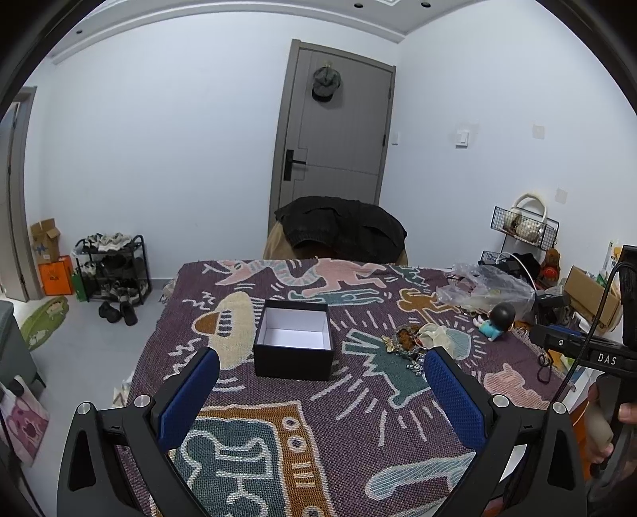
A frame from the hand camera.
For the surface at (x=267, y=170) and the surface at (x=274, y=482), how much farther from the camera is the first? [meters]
About 1.47 m.
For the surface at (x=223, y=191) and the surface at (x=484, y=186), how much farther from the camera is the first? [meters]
About 0.68 m.
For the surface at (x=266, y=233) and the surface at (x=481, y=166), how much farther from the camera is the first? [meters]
About 0.92 m.
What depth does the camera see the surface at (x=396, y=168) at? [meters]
About 1.69 m.
